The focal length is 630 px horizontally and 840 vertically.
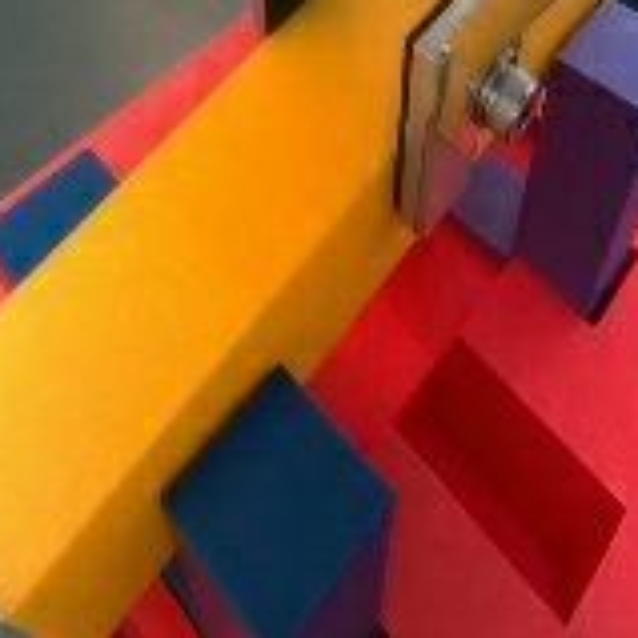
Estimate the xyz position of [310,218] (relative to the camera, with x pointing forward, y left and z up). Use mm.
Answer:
(118, 2, 14)

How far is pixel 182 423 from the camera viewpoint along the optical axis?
4.20 inches

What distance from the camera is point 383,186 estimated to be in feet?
0.417

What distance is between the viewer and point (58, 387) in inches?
4.07

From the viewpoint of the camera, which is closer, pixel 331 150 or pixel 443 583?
pixel 331 150

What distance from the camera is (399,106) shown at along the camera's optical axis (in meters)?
0.117

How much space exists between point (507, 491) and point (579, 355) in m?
0.047

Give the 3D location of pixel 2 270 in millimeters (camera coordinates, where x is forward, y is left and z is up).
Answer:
(139, 70, 8)

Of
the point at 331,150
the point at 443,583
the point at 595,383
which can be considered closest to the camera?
the point at 331,150

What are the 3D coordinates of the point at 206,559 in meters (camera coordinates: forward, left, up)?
(0.106, 0.019, -0.030)

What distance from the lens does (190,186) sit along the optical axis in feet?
0.393

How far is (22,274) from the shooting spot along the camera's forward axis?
13.5 cm

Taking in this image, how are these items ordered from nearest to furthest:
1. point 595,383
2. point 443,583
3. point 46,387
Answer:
1. point 46,387
2. point 443,583
3. point 595,383

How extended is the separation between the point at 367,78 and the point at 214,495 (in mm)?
70

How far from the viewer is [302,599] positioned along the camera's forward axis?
0.338ft

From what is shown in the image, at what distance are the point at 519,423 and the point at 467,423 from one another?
25mm

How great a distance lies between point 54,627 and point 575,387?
155 millimetres

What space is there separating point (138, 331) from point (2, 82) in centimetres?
25.4

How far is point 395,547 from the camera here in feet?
0.566

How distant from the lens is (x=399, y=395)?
204 millimetres

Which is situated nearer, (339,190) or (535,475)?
(339,190)

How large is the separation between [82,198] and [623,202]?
0.473ft
